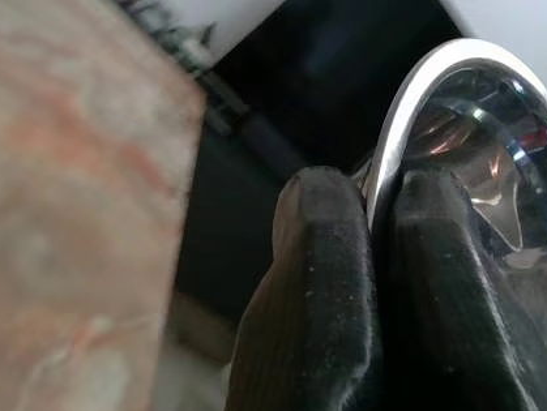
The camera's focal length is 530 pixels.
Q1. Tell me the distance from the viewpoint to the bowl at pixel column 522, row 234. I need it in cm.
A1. I'd estimate 17.4cm.

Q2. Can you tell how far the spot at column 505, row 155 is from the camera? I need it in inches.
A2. 6.6in.

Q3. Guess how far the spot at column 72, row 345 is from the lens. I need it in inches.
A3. Close to 12.7in.

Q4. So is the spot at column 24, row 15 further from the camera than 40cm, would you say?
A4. yes

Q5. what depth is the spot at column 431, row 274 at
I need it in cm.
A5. About 6.5cm from the camera.

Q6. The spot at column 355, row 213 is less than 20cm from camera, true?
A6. yes

